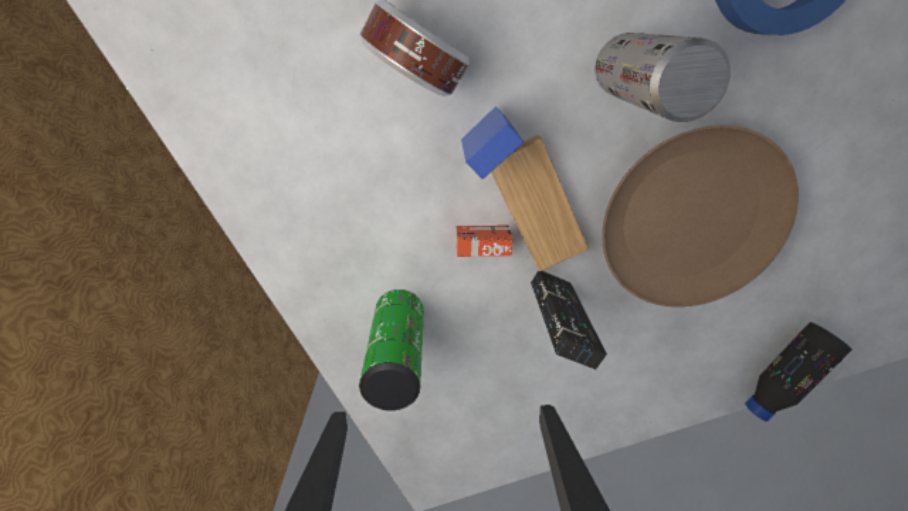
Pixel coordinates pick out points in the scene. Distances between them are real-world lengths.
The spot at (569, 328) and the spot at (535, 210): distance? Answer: 0.12 m
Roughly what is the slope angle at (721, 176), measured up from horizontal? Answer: 0 degrees
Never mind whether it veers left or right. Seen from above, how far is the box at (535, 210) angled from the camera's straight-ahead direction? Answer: 23 degrees
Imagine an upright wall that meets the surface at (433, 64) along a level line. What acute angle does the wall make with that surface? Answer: 67 degrees
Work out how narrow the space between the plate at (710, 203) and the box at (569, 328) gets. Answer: 0.04 m
